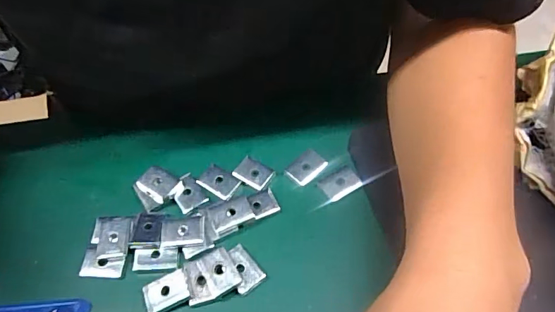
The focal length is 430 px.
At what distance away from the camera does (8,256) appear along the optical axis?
0.291 metres

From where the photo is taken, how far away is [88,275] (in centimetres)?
27.5

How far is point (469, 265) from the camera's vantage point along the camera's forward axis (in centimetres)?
17.9

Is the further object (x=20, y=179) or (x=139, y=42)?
(x=20, y=179)

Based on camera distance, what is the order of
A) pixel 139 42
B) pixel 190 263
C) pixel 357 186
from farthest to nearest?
pixel 357 186, pixel 190 263, pixel 139 42

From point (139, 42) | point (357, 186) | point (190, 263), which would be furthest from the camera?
point (357, 186)

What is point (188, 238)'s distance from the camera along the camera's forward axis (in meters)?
0.281

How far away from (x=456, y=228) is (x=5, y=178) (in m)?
0.312

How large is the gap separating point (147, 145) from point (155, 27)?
0.394 ft

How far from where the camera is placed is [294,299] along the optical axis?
266 mm

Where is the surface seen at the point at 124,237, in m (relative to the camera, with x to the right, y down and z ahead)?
(-0.101, 0.054, 0.283)

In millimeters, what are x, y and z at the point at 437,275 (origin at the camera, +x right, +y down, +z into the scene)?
(67, 50, 178)

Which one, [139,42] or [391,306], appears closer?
[391,306]

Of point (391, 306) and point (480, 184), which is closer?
point (391, 306)

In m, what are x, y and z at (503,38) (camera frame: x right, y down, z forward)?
(0.139, -0.072, 0.263)

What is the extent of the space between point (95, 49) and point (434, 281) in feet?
0.696

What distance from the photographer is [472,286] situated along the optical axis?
175mm

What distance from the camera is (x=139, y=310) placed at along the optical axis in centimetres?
26.3

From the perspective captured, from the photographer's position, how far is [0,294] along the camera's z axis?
0.900ft

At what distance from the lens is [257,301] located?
264 mm

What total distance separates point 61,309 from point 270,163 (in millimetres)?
167

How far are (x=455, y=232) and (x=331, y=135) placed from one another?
0.155 meters

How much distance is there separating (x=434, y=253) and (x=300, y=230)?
0.119m
